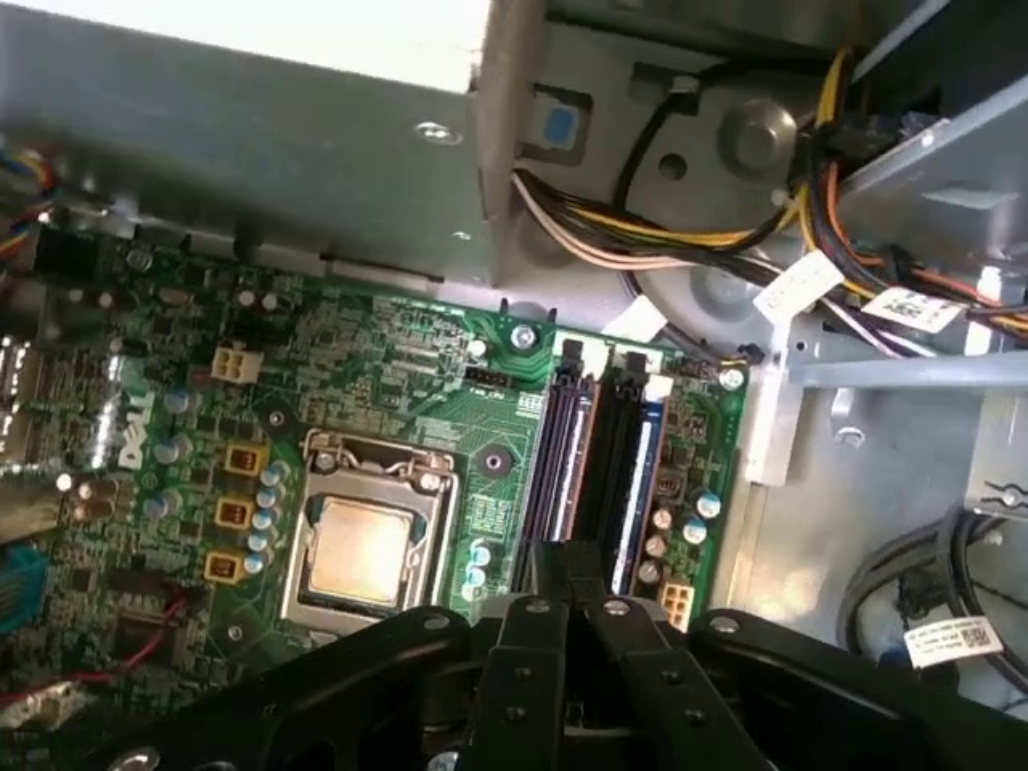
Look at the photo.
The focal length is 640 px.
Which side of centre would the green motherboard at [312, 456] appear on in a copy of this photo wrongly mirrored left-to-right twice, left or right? left
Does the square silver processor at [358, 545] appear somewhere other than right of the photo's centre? yes
